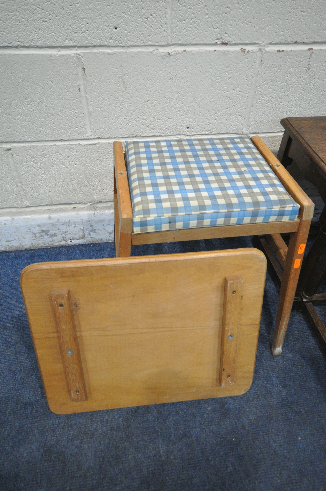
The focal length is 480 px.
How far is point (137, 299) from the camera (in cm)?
101.9
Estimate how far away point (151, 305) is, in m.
1.029
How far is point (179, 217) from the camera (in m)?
1.007
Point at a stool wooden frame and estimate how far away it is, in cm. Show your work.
Pixel: (228, 231)
Edge pixels: (115, 197), (302, 254)
Apparent size = sqrt((302 - 115)^2 + (254 - 197)^2) = 195 px
Real size ≈ 44.0 cm
Depth = focal length * real size / apparent size = 480 * 44.0 / 195 = 108.3 cm
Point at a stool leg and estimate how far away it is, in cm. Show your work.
Pixel: (289, 284)
Edge pixels: (274, 355), (303, 220)
Apparent size = sqrt((303 - 274)^2 + (355 - 220)^2) = 138 px
Real size ≈ 33.3 cm
Depth = focal length * real size / apparent size = 480 * 33.3 / 138 = 115.8 cm
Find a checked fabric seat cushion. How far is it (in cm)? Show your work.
Pixel: (203, 184)
Edge pixels: (128, 178), (291, 198)
Apparent size = sqrt((291 - 128)^2 + (198 - 178)^2) = 164 px
Real size ≈ 36.4 cm
Depth = focal length * real size / apparent size = 480 * 36.4 / 164 = 106.5 cm
